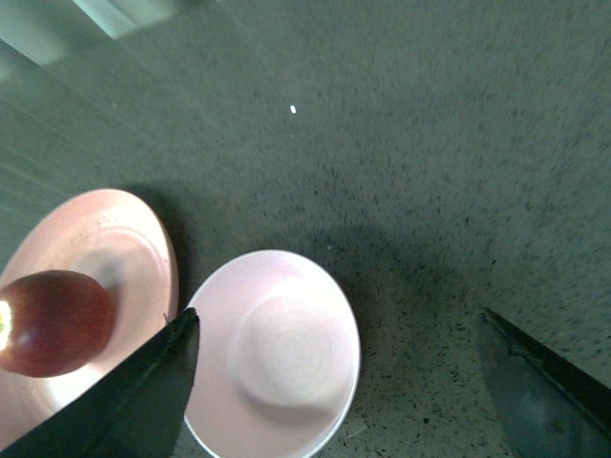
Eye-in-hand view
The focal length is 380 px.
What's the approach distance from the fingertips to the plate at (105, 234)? ~9.8 inches
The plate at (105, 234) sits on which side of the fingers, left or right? Left
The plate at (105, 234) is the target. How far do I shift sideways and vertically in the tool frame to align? 8.2 inches left; 4.7 inches down
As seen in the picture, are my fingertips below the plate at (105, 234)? Yes
